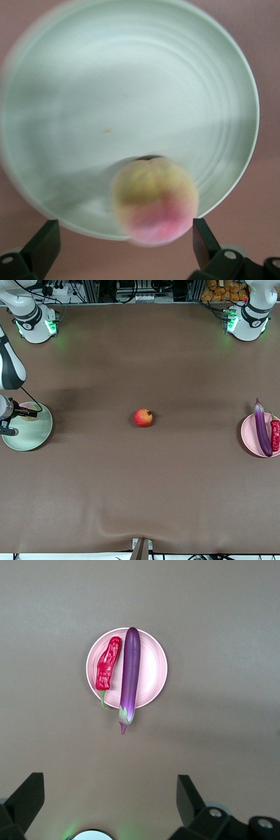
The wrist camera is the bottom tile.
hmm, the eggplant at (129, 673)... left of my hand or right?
right
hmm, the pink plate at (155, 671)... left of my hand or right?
right
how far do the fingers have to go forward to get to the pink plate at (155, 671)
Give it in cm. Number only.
41.0
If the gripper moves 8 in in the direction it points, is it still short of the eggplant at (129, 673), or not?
Yes.
